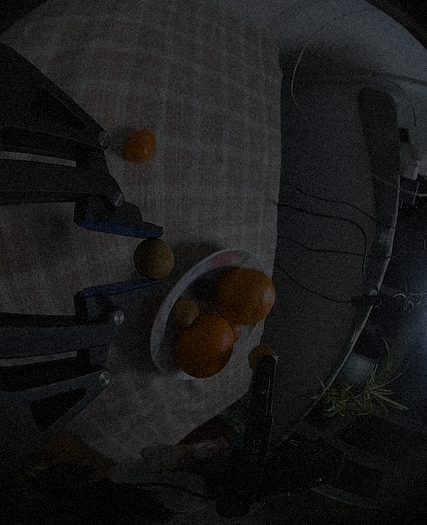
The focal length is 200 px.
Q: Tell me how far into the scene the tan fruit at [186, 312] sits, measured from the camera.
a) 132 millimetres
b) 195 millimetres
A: b) 195 millimetres
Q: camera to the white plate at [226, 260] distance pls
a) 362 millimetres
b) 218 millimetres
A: b) 218 millimetres
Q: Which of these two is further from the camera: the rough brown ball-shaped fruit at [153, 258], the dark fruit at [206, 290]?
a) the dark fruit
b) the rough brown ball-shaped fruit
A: a) the dark fruit
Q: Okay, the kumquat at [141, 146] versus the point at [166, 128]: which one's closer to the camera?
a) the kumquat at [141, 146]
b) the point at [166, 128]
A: a) the kumquat at [141, 146]
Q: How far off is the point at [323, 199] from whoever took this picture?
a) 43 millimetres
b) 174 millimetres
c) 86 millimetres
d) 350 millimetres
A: d) 350 millimetres
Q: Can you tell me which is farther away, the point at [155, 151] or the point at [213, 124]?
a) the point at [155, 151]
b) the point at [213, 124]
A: b) the point at [213, 124]
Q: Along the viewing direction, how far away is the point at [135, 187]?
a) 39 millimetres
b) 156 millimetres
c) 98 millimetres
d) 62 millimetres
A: b) 156 millimetres
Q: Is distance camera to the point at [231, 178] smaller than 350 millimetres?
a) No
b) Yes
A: b) Yes
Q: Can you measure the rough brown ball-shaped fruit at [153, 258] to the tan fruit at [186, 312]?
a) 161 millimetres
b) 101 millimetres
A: b) 101 millimetres
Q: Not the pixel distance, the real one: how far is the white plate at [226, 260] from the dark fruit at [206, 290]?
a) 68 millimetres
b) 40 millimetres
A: b) 40 millimetres
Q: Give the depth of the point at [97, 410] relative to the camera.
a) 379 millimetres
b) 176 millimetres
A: b) 176 millimetres
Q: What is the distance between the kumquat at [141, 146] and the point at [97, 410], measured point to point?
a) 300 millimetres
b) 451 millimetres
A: a) 300 millimetres
